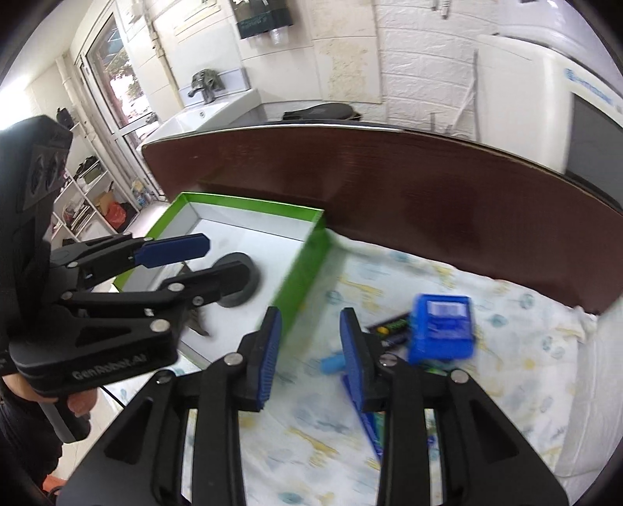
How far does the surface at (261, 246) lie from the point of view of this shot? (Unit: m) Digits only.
0.345
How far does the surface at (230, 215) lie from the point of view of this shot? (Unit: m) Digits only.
0.363
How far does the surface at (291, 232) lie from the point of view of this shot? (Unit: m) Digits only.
0.326
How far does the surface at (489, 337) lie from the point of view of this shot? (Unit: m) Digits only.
0.203
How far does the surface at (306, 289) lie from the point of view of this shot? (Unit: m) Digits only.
0.276
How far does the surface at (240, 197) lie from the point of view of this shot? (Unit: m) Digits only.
0.314
